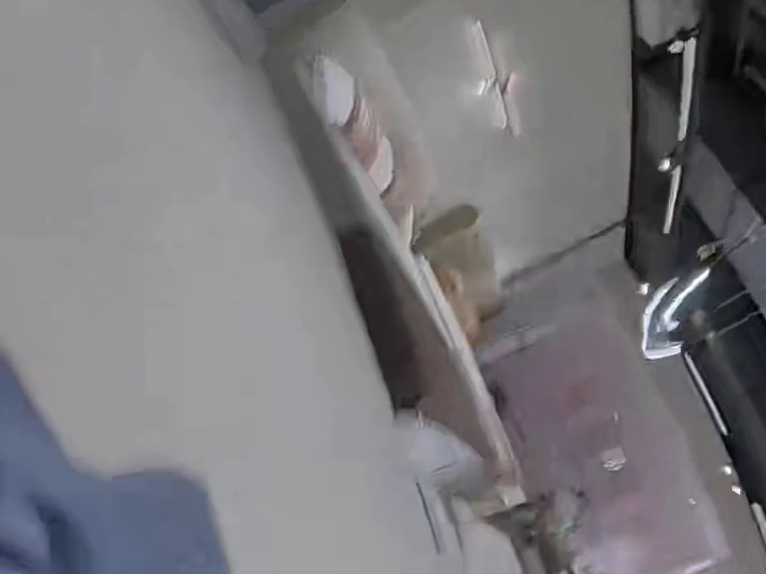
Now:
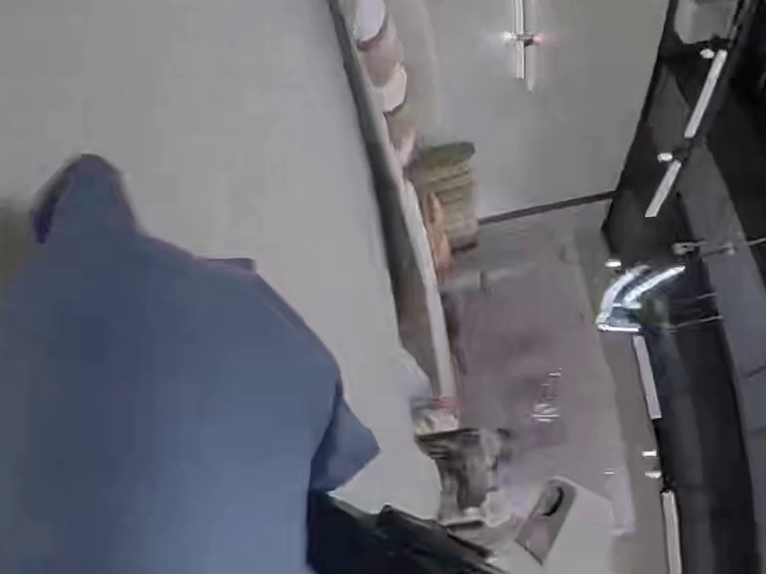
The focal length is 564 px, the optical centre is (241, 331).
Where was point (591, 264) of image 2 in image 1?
[623, 296]
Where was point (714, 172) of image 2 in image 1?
[716, 165]
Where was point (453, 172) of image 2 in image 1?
[463, 237]
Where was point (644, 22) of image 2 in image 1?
[610, 36]
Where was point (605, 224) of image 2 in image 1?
[626, 252]
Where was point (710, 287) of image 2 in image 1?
[743, 284]
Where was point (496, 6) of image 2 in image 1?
[463, 59]
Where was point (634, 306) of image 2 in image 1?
[673, 325]
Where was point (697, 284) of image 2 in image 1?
[728, 284]
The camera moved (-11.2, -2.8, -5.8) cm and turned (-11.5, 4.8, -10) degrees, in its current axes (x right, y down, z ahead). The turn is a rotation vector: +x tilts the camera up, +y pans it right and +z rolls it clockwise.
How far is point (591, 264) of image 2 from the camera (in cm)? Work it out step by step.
In image 1: (623, 296)
Lens distortion: too large to triangulate
Depth by eye: about 576.5 cm
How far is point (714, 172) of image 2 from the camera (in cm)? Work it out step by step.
In image 1: (716, 165)
Lens distortion: too large to triangulate
Depth by eye: about 309.4 cm
